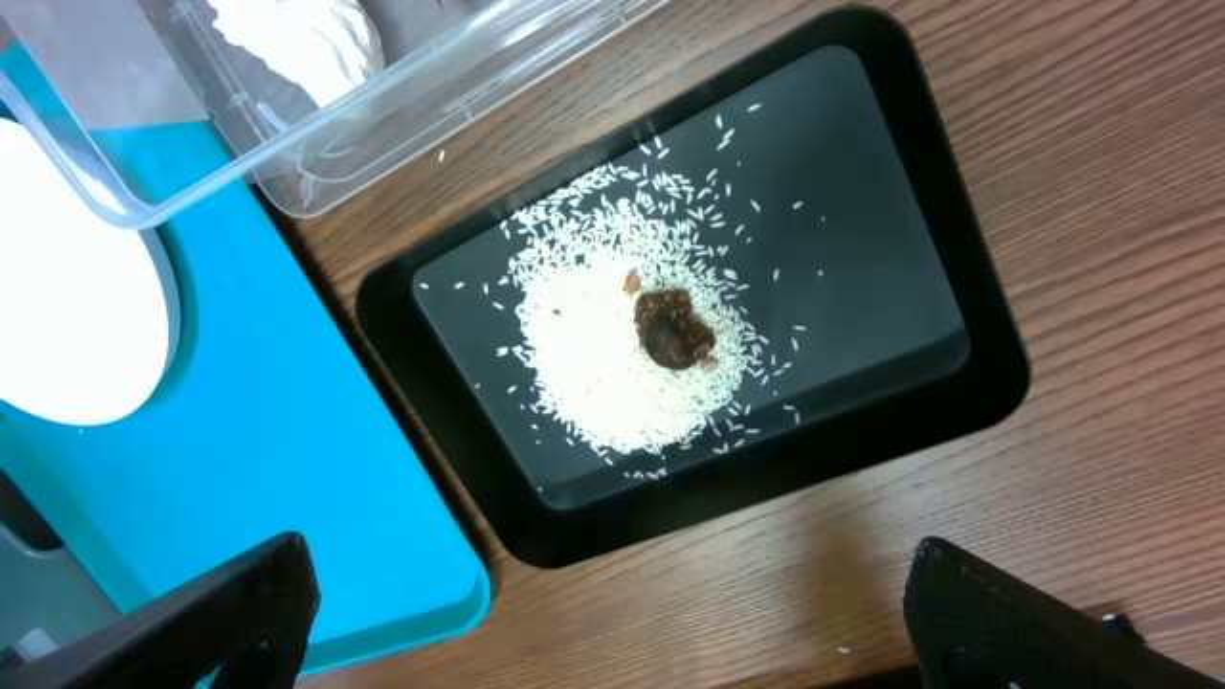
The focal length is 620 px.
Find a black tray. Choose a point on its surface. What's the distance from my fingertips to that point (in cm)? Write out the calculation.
Where the fingertips would meet: at (605, 570), depth ~ 9.5 cm
Black tray: at (908, 376), depth ~ 30.8 cm
Forward = object depth - fingertip depth = 30.8 - 9.5 = 21.3 cm
Right of the fingertips ~ 15.0 cm
Down from the fingertips ~ -1.8 cm
Straight-line distance = sqrt(forward**2 + right**2 + down**2) = sqrt(21.3**2 + 15.0**2 + (-1.8)**2) = 26.1 cm
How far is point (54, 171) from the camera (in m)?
0.347
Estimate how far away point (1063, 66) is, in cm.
25.2
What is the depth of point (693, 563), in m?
0.373
